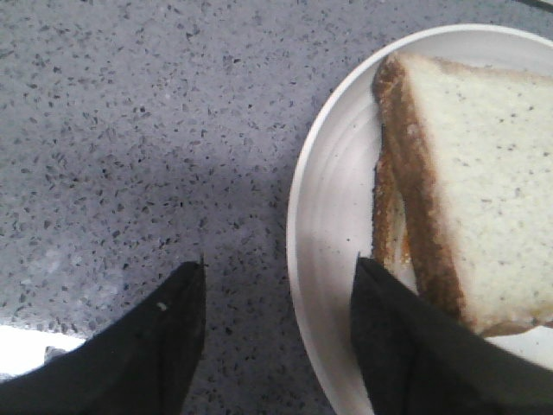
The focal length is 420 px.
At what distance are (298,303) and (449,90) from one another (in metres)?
0.10

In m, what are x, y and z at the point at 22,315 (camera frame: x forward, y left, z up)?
(0.146, 0.087, -0.043)

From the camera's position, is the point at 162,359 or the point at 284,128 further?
the point at 284,128

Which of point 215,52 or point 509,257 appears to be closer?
point 509,257

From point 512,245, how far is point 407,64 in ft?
0.26

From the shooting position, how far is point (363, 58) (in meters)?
0.20

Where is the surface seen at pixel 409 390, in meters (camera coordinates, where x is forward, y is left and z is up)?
(0.082, -0.025, -0.039)

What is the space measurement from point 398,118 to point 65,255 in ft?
0.43

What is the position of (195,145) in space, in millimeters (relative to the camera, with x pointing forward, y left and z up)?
(173, 33, 17)

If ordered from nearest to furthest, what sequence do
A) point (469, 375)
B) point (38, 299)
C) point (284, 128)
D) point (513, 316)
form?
point (469, 375), point (513, 316), point (38, 299), point (284, 128)

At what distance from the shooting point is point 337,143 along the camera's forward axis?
17.7 cm

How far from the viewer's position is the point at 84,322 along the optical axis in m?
0.15

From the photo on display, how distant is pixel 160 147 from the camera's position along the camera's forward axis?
6.68 inches

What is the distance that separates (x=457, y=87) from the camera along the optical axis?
168 millimetres

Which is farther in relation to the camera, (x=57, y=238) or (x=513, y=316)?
(x=57, y=238)

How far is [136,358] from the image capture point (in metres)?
0.07

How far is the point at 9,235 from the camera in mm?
150

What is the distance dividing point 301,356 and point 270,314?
0.02 meters

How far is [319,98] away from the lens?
191 mm

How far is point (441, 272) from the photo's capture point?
0.13 metres

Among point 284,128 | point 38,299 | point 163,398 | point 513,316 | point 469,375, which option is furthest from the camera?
point 284,128

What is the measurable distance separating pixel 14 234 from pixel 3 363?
0.141 feet

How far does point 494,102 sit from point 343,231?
78 millimetres
